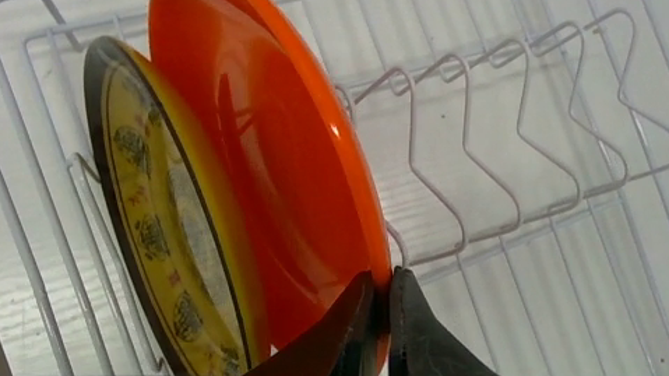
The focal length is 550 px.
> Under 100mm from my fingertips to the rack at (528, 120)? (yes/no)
No.
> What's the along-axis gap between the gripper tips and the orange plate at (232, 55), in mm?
75mm.
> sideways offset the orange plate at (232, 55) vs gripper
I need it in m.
0.051m left.
